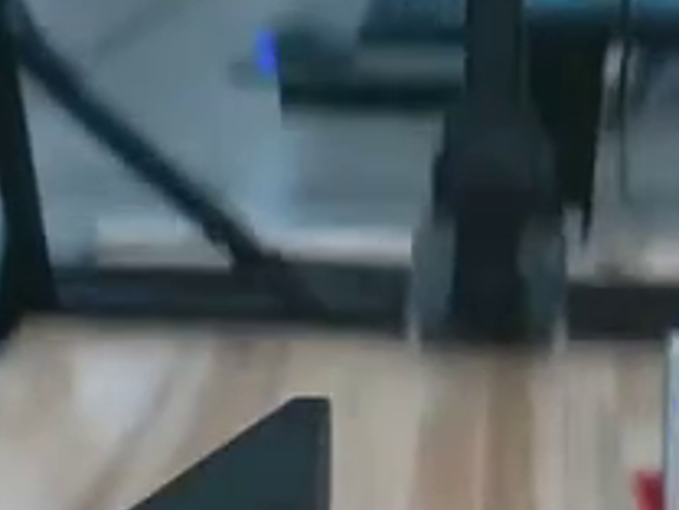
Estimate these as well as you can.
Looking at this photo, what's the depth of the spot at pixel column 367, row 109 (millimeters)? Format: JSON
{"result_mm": 1245}
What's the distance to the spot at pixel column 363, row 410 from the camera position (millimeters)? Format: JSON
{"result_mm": 713}
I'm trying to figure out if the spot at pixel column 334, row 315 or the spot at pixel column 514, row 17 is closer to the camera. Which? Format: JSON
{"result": "spot at pixel column 514, row 17"}
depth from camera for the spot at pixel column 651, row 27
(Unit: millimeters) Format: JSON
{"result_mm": 1135}
